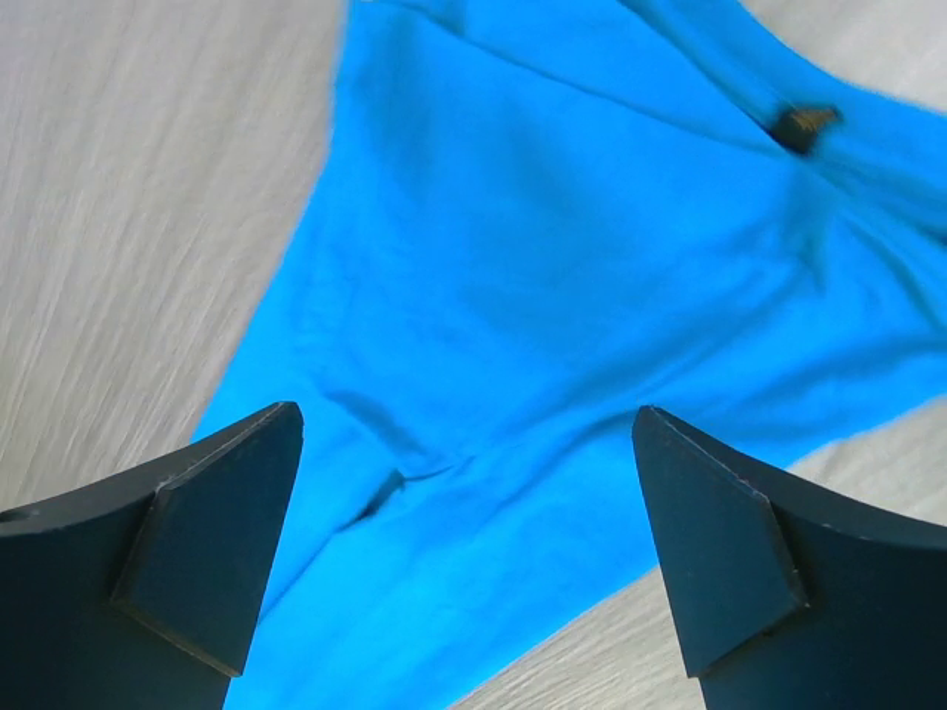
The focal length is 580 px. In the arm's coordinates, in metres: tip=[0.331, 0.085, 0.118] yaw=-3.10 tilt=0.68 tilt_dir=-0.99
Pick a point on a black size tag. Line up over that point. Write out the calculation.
Black size tag: pixel (796, 129)
Where the gripper would land: (565, 329)
Offset right in the image ≈ 0.074 m
Offset up in the image ≈ 0.077 m
Image right, in the arm's axes = (cos(yaw), sin(yaw)) = (cos(-3.10), sin(-3.10)) = (-0.999, -0.042)
Image up, in the arm's axes = (-sin(yaw), cos(yaw)) = (0.042, -0.999)
Move = offset right × image right + offset up × image up = 0.074 × (-0.999, -0.042) + 0.077 × (0.042, -0.999) = (-0.071, -0.080) m
New position = tip + move = (0.331, 0.085) + (-0.071, -0.080) = (0.260, 0.005) m
Length of the move = √((-0.071)² + (-0.080)²) = 0.107 m
Lined up before the move (within 0.02 m)? 0.107 ≥ 0.02, so no
